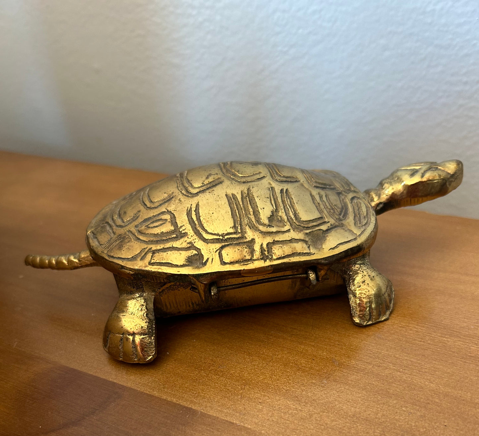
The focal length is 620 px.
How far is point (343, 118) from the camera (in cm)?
28.7
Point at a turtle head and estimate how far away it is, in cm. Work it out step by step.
Pixel: (415, 185)
Edges: (369, 200), (461, 169)
Span in the image = sqrt((461 - 369)^2 + (200 - 169)^2) = 97 px
Actual span ≈ 3.4 cm
Depth = focal length * actual span / span in the image = 620 * 3.4 / 97 = 21.7 cm
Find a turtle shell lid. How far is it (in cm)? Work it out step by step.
Pixel: (232, 221)
Edges: (87, 233), (372, 209)
Span in the image = sqrt((372 - 87)^2 + (233 - 209)^2) = 286 px
Actual span ≈ 9.0 cm
Depth = focal length * actual span / span in the image = 620 * 9.0 / 286 = 19.5 cm
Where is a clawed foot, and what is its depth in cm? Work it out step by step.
Pixel: (132, 330)
Edges: (129, 361), (135, 293)
Span in the image = sqrt((135 - 129)^2 + (361 - 293)^2) = 68 px
Actual span ≈ 2.1 cm
Depth = focal length * actual span / span in the image = 620 * 2.1 / 68 = 19.1 cm
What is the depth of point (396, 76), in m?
0.268
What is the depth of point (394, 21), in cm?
25.6
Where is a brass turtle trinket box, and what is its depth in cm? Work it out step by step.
Pixel: (243, 244)
Edges: (28, 264), (460, 180)
Span in the image = sqrt((460 - 28)^2 + (264 - 180)^2) = 440 px
Actual span ≈ 14.0 cm
Depth = focal length * actual span / span in the image = 620 * 14.0 / 440 = 19.7 cm
